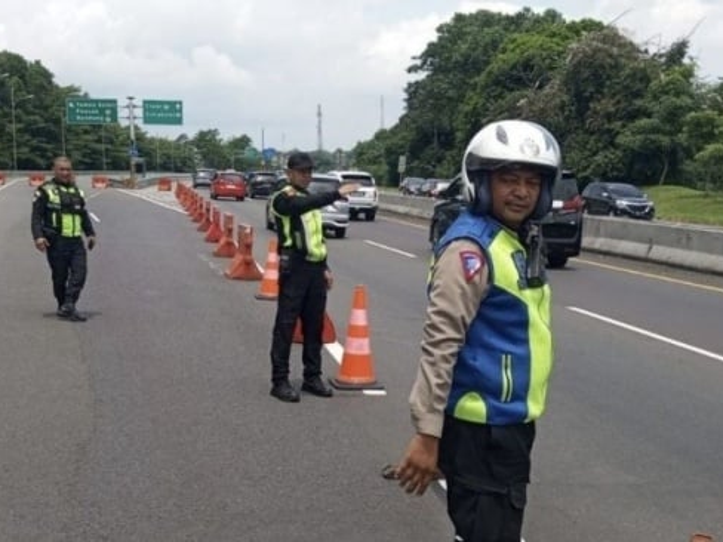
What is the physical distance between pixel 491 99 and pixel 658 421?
207ft

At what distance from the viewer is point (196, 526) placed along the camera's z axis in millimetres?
4902

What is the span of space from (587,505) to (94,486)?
8.37 ft

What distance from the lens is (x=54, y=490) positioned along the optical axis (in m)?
5.36

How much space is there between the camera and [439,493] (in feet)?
17.9

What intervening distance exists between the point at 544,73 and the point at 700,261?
47969 millimetres

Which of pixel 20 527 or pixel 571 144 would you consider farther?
pixel 571 144

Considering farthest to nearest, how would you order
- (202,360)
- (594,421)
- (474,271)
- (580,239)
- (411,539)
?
(580,239) > (202,360) > (594,421) > (411,539) > (474,271)

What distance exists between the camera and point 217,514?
16.6ft

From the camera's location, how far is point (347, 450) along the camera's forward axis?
6.29 metres

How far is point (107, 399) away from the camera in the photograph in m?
7.51

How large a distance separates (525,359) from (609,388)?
552cm

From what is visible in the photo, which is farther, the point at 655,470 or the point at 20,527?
the point at 655,470

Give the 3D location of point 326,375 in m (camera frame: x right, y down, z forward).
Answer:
(-0.29, 0.86, 8.63)

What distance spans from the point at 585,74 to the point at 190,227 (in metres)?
33.1

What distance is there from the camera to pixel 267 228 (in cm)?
2728

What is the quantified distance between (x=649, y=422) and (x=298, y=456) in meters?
2.57

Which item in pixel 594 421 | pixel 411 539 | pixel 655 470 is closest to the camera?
pixel 411 539

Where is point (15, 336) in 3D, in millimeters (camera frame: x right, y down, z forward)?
(-3351, 639, 10054)

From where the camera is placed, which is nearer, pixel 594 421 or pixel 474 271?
pixel 474 271

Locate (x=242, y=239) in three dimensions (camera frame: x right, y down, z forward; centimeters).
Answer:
(-180, -48, 1577)

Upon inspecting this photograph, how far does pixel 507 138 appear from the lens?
307 cm

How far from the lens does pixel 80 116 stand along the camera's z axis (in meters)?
77.0
